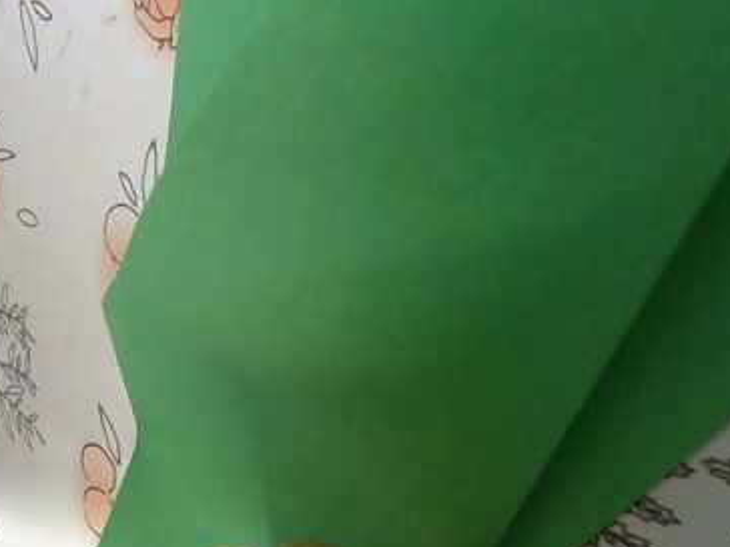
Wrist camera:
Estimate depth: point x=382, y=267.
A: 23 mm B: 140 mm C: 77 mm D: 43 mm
C
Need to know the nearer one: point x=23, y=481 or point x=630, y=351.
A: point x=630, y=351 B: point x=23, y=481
A
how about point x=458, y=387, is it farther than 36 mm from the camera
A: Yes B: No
A
